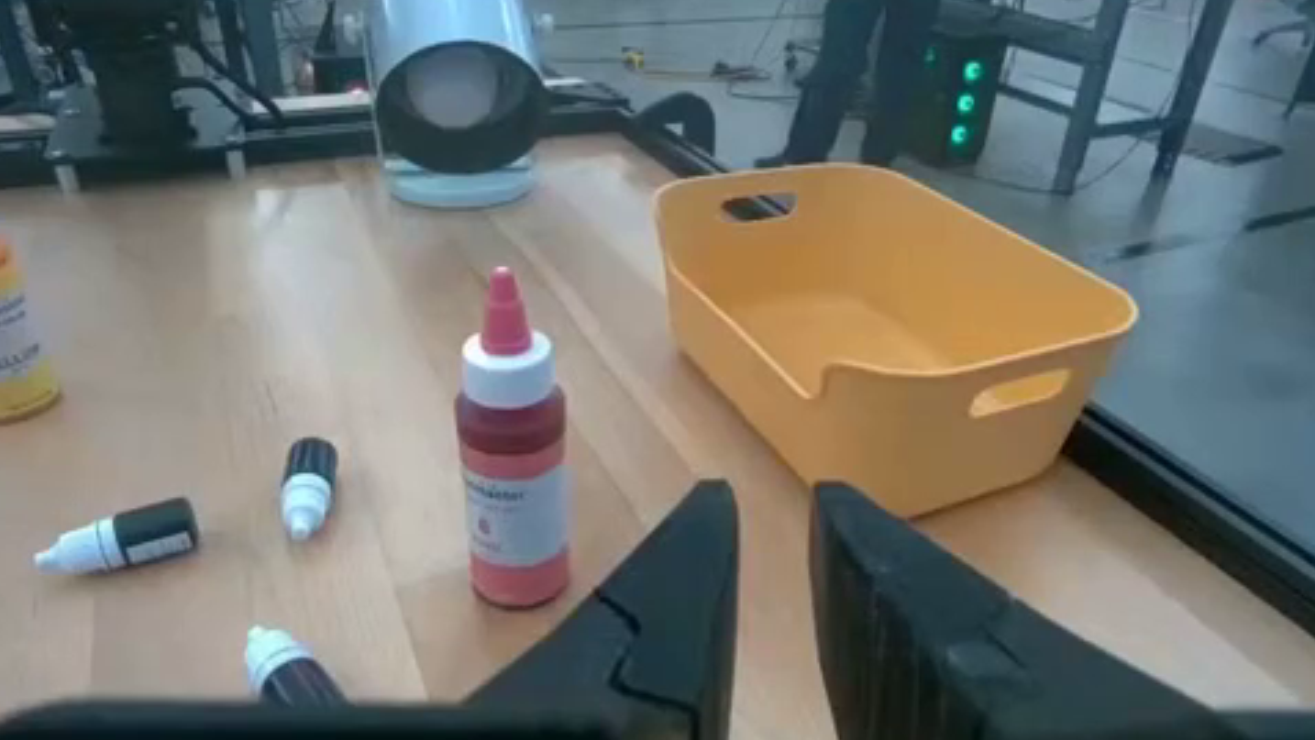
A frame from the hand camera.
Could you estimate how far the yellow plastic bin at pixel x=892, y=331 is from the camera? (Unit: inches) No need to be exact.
19

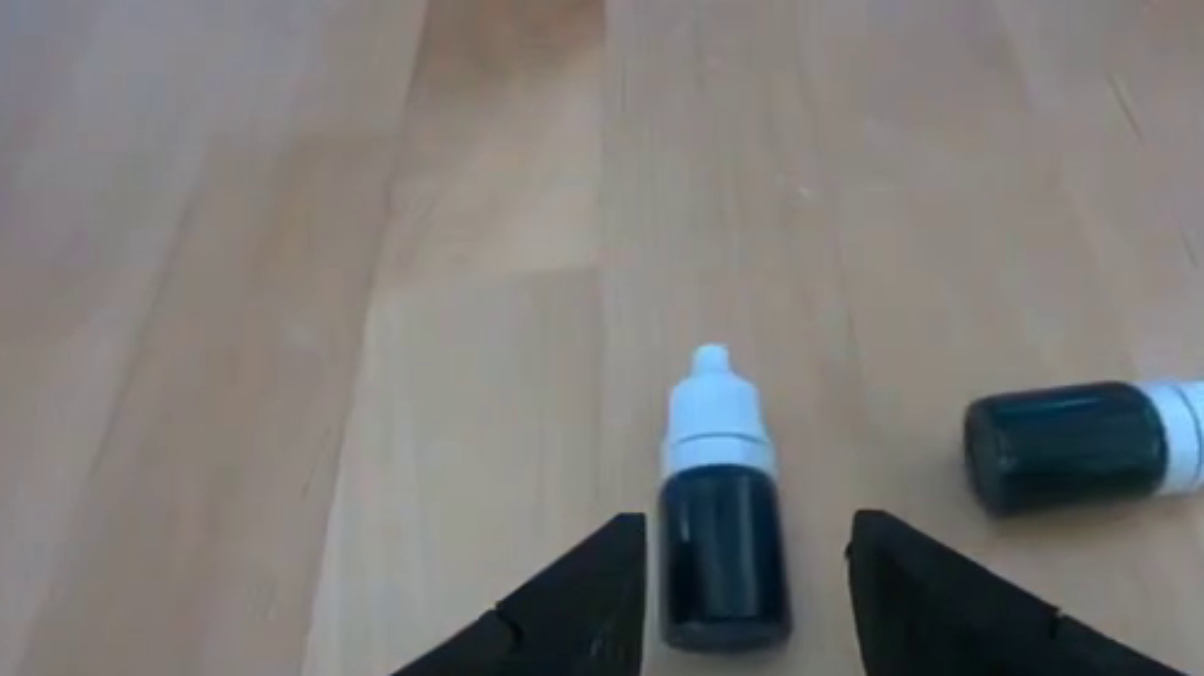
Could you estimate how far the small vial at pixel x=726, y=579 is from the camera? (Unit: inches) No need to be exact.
4

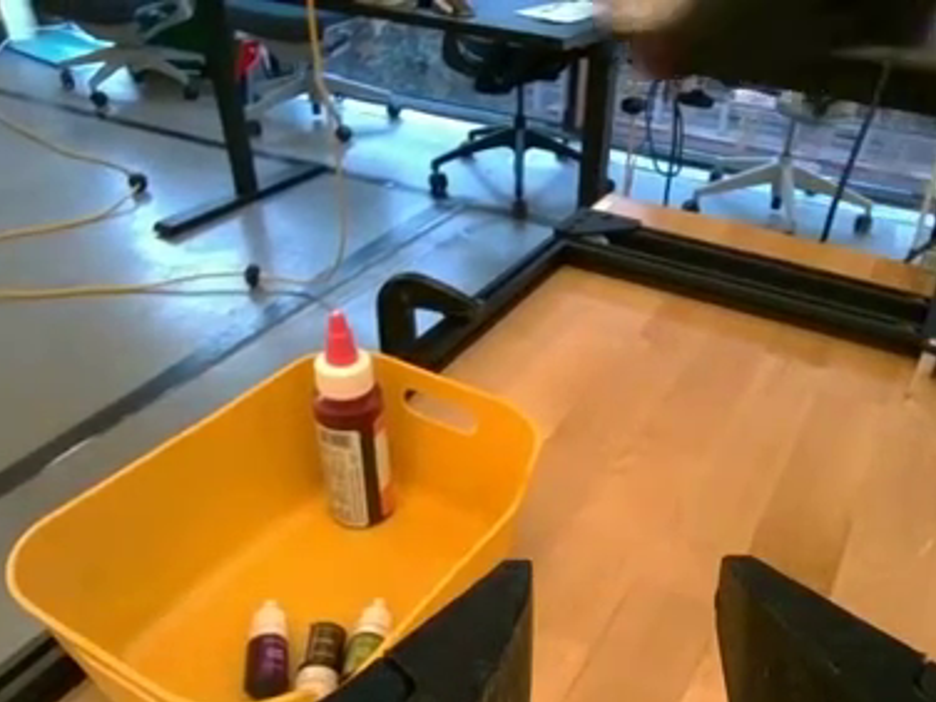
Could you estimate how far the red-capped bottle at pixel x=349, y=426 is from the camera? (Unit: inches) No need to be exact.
16

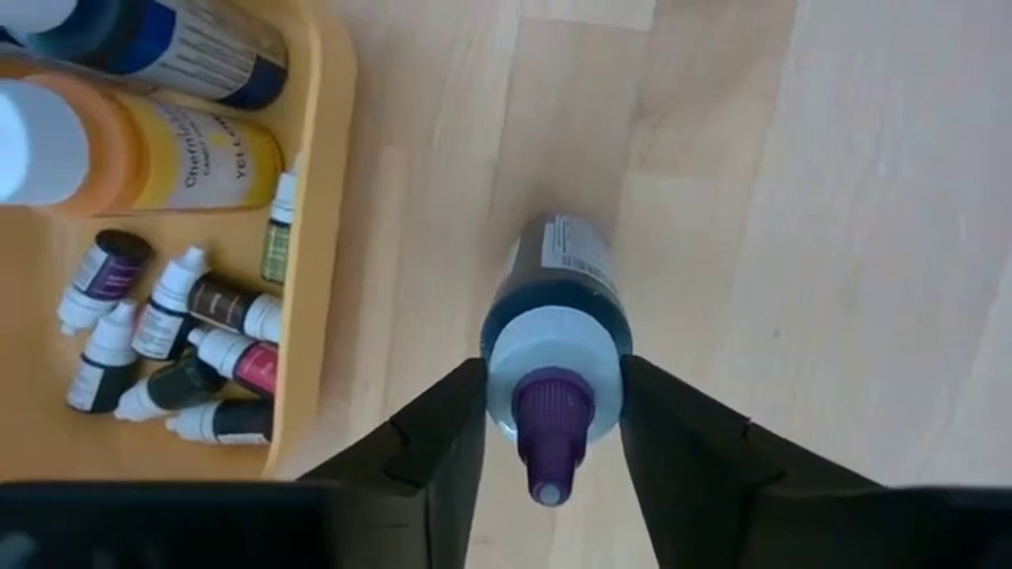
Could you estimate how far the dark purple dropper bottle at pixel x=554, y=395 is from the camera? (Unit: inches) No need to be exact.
4

